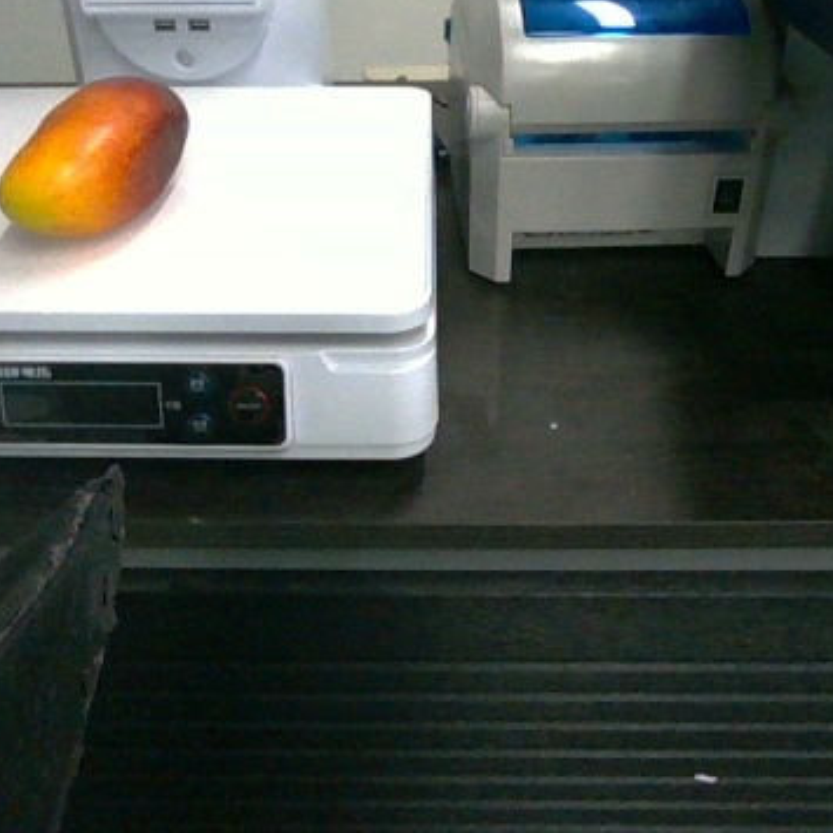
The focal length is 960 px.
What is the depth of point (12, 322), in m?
0.380
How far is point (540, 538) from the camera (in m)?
0.407
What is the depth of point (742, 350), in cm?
51.6
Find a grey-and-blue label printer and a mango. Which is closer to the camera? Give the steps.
Grey-and-blue label printer: pixel (611, 106), depth: about 51.4 cm
Mango: pixel (97, 156), depth: about 40.9 cm
Depths: 40.9 < 51.4
Answer: mango
